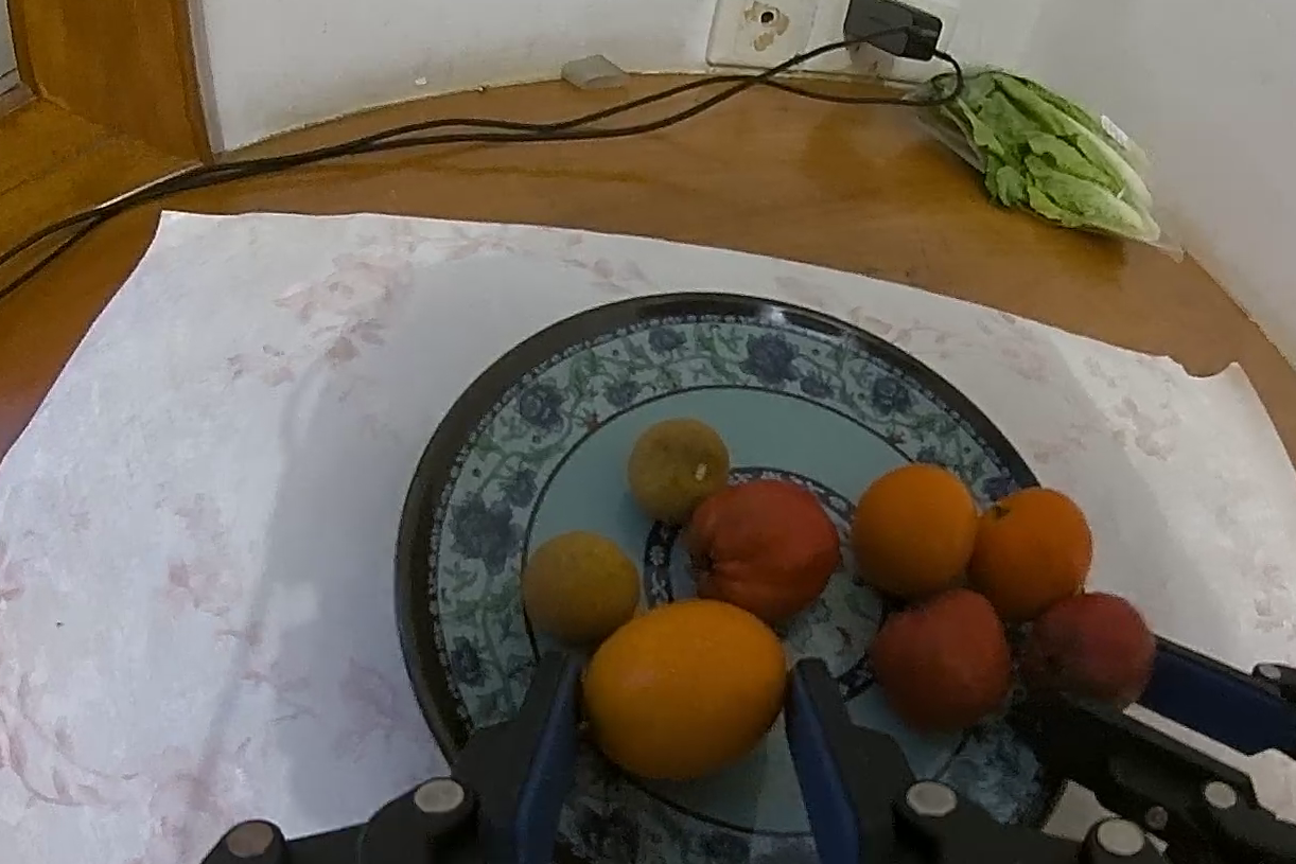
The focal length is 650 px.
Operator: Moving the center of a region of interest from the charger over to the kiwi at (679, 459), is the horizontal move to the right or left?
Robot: Left
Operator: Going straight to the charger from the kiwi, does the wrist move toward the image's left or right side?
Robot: Right
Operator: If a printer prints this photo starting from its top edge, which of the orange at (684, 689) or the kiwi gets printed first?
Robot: The kiwi
